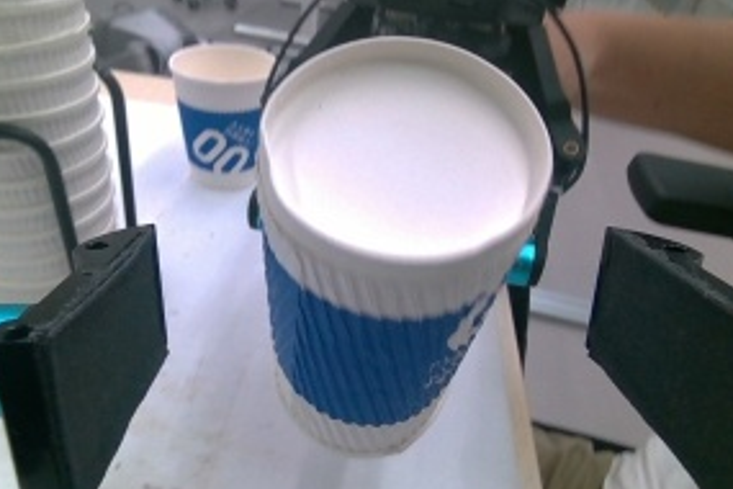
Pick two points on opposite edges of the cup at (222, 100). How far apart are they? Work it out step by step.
Physical size ≈ 10.9 cm
Opposite edges: (222, 45), (222, 186)
Size in the image = 186 - 45 = 141 px
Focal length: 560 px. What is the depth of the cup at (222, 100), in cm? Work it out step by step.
Distance from the camera = focal length × physical size / size in the image = 560 × 10.9 / 141 = 43.3 cm
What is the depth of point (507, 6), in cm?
19.1
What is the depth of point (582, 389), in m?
1.051
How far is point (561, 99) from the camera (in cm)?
19.2
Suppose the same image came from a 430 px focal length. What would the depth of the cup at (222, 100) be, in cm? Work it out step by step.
Distance from the camera = focal length × physical size / size in the image = 430 × 10.9 / 141 = 33.2 cm
